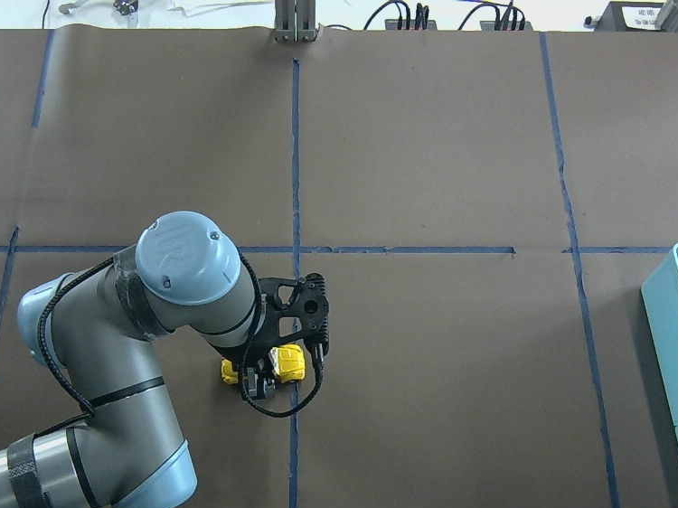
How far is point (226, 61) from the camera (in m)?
1.02
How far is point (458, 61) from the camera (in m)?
1.02
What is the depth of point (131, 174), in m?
0.94
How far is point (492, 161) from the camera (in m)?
0.95
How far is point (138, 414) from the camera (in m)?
0.53
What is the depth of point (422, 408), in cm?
81.8
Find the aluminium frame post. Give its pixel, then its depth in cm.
(295, 21), 99.0 cm
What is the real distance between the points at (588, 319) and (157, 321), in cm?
60.1
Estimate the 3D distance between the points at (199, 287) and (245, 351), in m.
0.15
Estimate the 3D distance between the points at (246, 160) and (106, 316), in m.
0.49
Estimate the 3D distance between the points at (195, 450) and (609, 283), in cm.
61.1
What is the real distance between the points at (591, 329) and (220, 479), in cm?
53.3
